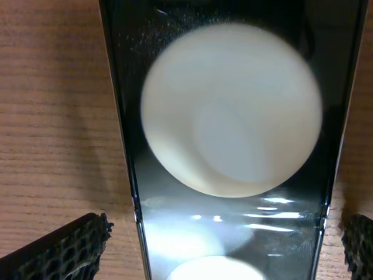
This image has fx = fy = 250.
tool tip to the phone seen at [232, 109] ... 4.7 centimetres.
